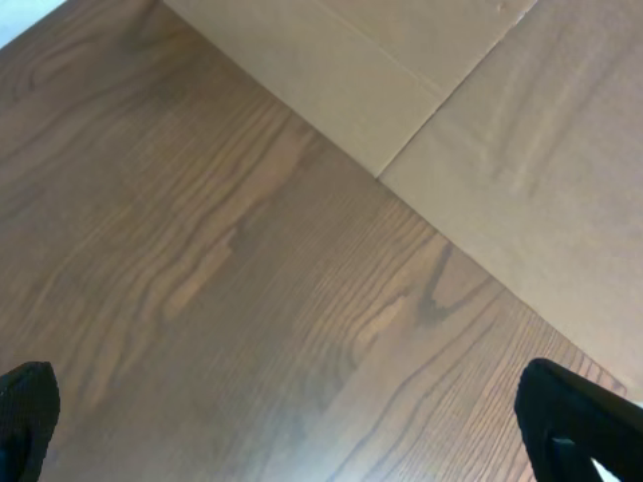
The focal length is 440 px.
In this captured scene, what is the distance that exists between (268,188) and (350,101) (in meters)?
0.132

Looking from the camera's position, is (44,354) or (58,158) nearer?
(44,354)

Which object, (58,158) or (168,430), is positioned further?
(58,158)

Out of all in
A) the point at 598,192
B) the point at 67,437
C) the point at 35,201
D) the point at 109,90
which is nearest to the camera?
the point at 598,192

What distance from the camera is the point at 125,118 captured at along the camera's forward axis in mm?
477

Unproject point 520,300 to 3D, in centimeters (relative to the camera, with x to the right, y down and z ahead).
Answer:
(23.1, 7.0, 52.5)

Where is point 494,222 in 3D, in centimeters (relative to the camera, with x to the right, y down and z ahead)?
(17.0, -1.8, 44.2)

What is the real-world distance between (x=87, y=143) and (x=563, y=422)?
50.6 centimetres

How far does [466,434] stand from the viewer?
47.5 centimetres

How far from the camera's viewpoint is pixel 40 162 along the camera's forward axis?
445mm

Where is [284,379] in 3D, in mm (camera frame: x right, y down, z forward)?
(-39, 143, 448)

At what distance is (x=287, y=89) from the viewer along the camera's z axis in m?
0.498

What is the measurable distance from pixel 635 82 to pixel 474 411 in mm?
356

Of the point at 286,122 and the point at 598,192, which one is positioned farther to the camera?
the point at 286,122

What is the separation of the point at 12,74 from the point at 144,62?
14.5 cm

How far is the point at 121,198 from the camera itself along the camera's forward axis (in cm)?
45.5

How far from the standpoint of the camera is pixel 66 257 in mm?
429

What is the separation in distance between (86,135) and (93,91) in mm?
56

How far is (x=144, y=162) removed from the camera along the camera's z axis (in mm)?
470

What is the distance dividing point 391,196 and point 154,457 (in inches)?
14.79

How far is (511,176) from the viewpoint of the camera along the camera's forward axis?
37.7cm

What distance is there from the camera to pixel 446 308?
50.5 cm

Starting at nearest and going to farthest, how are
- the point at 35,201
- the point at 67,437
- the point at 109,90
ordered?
the point at 67,437
the point at 35,201
the point at 109,90
